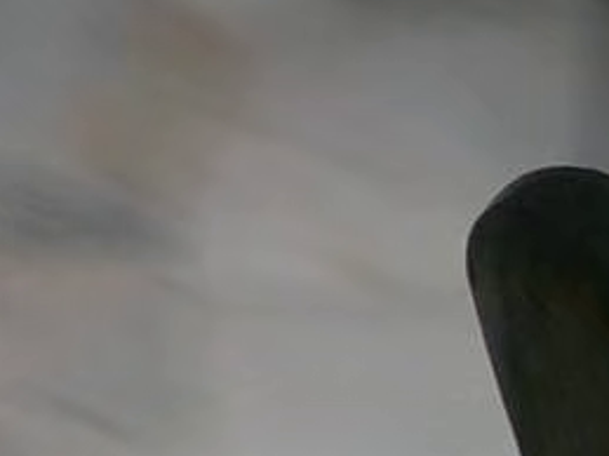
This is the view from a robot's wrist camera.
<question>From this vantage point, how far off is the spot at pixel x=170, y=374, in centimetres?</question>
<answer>Depth: 72 cm.</answer>
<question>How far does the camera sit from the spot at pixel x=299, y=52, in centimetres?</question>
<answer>78 cm or so.</answer>
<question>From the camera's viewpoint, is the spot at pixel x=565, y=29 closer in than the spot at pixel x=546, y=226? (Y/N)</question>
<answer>N</answer>
